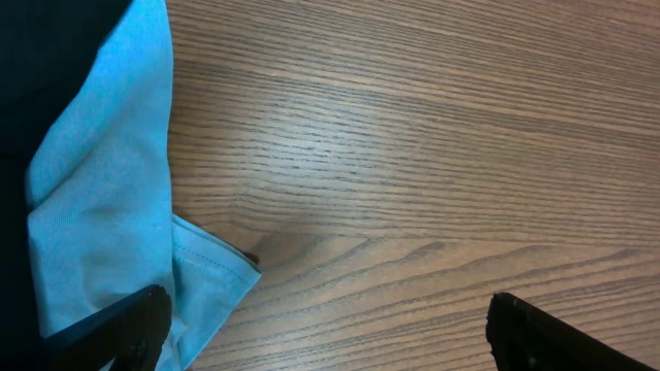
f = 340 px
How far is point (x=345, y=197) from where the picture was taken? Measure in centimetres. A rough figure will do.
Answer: Somewhere near 20 cm.
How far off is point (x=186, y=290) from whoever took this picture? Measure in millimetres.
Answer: It's roughly 177 mm from the lens.
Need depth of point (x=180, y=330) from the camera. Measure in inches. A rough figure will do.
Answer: Maybe 7 in.
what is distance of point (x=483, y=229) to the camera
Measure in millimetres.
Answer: It's about 234 mm away.
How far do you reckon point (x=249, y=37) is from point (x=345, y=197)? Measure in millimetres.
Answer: I'd say 105 mm.
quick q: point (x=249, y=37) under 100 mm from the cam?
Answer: No.
